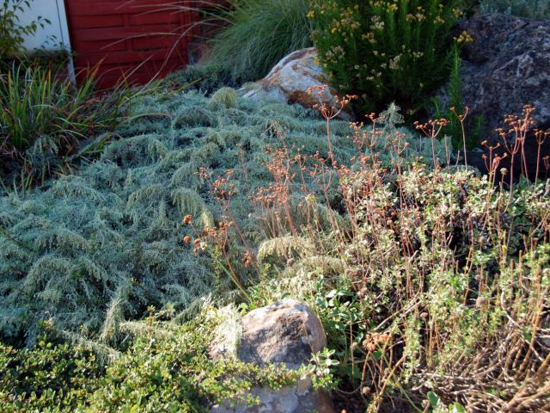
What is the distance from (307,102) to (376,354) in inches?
122

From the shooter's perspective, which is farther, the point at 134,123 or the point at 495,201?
the point at 134,123

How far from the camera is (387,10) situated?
14.6 ft

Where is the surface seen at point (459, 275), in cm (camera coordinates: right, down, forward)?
(75, 28, 223)

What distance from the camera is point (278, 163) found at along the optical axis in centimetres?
297

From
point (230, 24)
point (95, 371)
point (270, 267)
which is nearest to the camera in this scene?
point (95, 371)

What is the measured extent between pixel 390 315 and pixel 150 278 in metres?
1.27

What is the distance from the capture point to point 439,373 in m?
2.06

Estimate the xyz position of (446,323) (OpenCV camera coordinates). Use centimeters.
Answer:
(67, 45, 216)

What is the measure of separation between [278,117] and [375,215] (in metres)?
1.94

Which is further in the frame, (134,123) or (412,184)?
(134,123)

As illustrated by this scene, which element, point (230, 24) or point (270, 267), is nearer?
point (270, 267)

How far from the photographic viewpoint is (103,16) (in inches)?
285

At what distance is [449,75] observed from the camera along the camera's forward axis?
4663 millimetres

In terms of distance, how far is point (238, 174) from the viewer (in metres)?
3.76

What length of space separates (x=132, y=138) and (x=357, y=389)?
2.62 m

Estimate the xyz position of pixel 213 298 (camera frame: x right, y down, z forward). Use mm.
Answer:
(-314, 467, 2801)

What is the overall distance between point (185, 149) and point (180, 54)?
4279mm

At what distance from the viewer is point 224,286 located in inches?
113

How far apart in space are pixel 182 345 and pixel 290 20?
15.8 feet

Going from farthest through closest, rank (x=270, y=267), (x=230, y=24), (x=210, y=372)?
(x=230, y=24) > (x=270, y=267) > (x=210, y=372)

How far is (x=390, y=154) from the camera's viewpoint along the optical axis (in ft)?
11.4

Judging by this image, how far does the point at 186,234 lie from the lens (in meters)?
3.22
